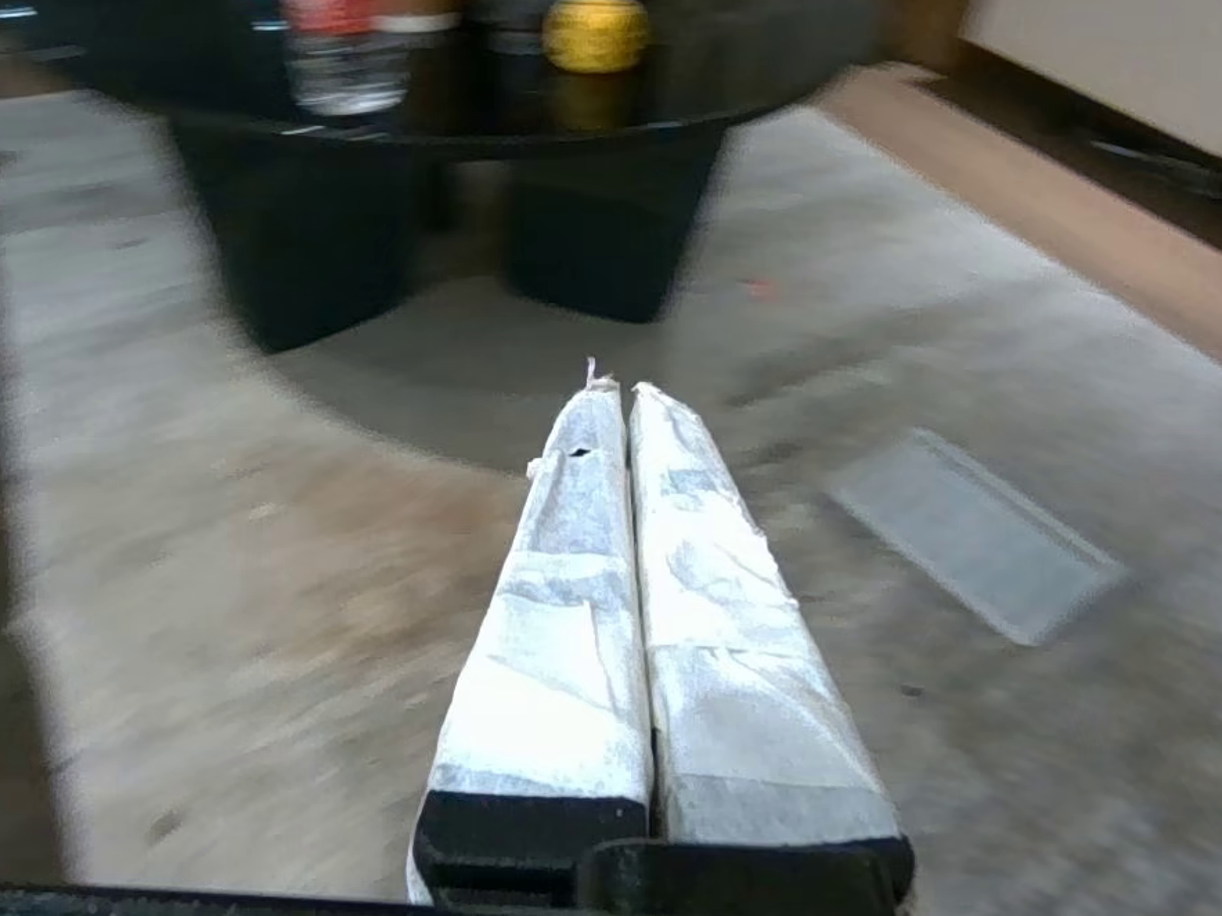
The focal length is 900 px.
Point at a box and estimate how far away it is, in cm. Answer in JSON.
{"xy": [927, 2], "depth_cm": 190.5}
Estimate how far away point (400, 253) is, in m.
1.177
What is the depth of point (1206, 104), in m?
1.500
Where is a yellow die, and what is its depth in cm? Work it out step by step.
Pixel: (595, 26)
Endpoints: (544, 34), (648, 34)
Size in pixels = 648 - 544 = 104 px
Actual size ≈ 9.0 cm
Distance = focal length · actual size / size in pixels = 900 · 9.0 / 104 = 77.9 cm
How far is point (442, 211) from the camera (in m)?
1.397
